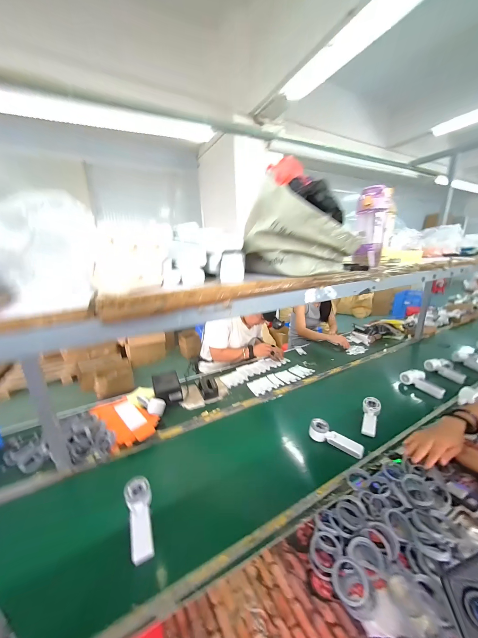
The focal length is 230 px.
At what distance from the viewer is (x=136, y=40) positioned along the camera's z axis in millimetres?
1450

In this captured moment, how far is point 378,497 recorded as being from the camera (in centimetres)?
56.7

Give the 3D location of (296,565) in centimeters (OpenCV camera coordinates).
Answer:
(11.7, 50.2, 46.3)

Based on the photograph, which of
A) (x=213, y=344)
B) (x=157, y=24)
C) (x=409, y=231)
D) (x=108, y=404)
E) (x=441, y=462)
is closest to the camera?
(x=441, y=462)

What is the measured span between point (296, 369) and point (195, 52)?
97.01 inches

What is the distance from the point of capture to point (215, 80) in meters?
2.053

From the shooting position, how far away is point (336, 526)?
504 millimetres

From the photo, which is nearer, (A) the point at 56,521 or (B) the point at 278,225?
(B) the point at 278,225

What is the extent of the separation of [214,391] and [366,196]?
33.56 inches

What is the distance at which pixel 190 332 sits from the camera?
2.716 meters

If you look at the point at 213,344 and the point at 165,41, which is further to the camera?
the point at 165,41

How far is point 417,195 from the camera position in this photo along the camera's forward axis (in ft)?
5.023

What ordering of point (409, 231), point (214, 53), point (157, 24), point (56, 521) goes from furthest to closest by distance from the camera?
point (214, 53) > point (157, 24) > point (409, 231) > point (56, 521)

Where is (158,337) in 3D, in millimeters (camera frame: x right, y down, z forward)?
(-995, 234, 2819)

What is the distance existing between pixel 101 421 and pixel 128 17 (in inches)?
87.98

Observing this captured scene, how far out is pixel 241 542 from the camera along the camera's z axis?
51.2 cm

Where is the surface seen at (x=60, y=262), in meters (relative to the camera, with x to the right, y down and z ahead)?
(-0.294, -0.093, 0.376)

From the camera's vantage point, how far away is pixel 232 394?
101.9 cm

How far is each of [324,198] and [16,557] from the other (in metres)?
1.097

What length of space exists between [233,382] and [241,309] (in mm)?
803

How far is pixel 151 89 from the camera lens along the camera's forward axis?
1660mm

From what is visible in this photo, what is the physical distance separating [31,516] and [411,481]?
102.3cm
